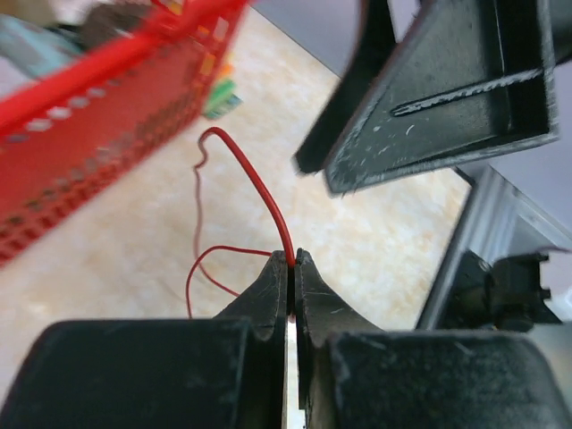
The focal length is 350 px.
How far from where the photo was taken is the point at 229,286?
428 millimetres

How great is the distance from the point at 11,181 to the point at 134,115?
11.6 cm

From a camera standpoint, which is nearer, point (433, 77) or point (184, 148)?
point (433, 77)

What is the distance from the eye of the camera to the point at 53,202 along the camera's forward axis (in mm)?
327

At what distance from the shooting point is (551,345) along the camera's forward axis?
22.30 inches

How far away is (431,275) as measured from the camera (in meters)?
0.54

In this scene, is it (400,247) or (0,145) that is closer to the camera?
(0,145)

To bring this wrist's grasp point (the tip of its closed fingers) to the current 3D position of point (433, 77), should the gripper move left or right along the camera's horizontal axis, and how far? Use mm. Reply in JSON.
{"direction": "right", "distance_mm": 50}

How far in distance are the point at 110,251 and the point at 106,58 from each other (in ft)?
0.79

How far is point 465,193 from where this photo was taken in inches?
25.30

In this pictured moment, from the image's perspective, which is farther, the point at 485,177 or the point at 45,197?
the point at 485,177

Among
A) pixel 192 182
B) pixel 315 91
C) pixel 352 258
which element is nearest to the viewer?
pixel 192 182

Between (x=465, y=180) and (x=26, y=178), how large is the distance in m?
0.67

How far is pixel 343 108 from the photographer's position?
0.20m

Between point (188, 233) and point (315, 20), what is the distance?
1.605 feet

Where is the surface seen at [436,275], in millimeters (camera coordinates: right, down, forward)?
(229, 95, 545)

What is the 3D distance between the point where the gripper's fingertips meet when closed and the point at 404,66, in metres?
0.09

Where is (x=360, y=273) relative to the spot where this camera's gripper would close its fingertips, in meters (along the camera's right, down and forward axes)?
(0.099, 0.064, 0.351)

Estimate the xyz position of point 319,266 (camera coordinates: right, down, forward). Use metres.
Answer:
(0.040, 0.071, 0.481)

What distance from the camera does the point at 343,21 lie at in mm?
638

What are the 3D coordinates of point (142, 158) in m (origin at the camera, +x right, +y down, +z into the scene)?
(-0.185, -0.070, 0.433)

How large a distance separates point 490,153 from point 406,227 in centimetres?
45.7

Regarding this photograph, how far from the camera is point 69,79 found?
207mm

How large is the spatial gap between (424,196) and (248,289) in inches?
22.16

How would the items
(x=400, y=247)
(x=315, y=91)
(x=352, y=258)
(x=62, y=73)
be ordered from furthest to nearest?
(x=315, y=91)
(x=400, y=247)
(x=352, y=258)
(x=62, y=73)

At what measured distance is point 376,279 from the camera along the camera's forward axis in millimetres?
505

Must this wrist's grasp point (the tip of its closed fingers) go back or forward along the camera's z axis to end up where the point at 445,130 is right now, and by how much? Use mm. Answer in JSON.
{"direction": "back", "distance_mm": 22}
